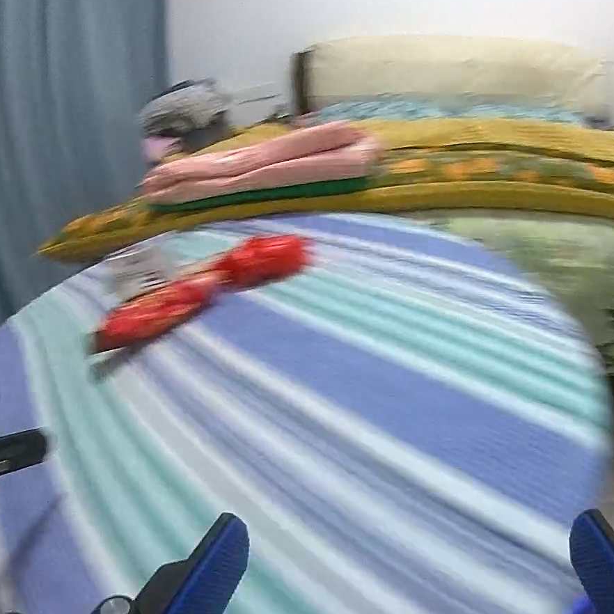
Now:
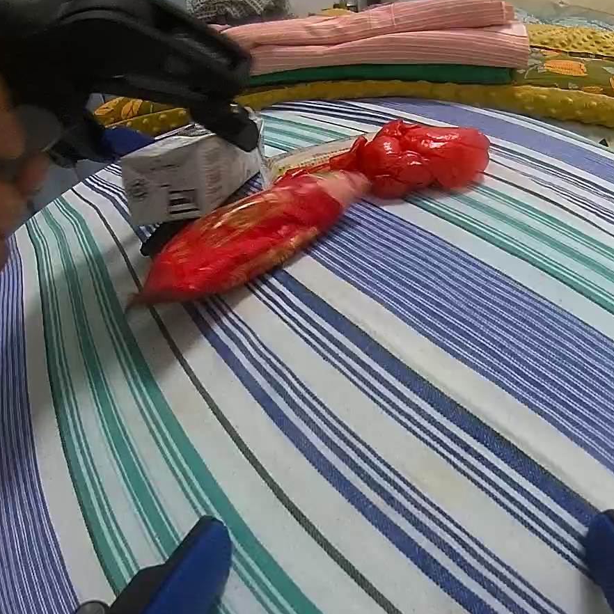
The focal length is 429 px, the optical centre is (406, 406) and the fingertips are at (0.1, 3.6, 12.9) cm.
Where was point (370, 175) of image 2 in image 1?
[232, 273]
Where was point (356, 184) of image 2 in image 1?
[223, 278]
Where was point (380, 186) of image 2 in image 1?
[240, 278]
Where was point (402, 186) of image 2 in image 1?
[255, 277]
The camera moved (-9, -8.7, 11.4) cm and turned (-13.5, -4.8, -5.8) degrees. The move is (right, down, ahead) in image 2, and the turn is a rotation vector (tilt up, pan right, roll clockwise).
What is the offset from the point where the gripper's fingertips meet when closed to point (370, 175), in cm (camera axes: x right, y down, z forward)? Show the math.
Match in image 1: (232, 273)
Lens distortion: too large to triangulate
Depth by eye ≈ 20.5 cm
Right of the camera ≈ -1.9 cm
Down from the camera ≈ -12.3 cm
From the fingertips = (right, down, depth) - fingertips = (-1.9, -12.3, 20.5) - (0.1, 3.6, 12.9) = (-2.0, -15.9, 7.6) cm
Would closing now pinch that exact spot? no
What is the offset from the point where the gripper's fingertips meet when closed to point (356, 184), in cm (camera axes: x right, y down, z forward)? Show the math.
Match in image 1: (223, 278)
Lens distortion: too large to triangulate
Depth by eye ≈ 19.2 cm
Right of the camera ≈ -2.5 cm
Down from the camera ≈ -11.1 cm
From the fingertips = (right, down, depth) - fingertips = (-2.5, -11.1, 19.2) - (0.1, 3.6, 12.9) = (-2.6, -14.7, 6.3) cm
Would closing now pinch that exact spot? no
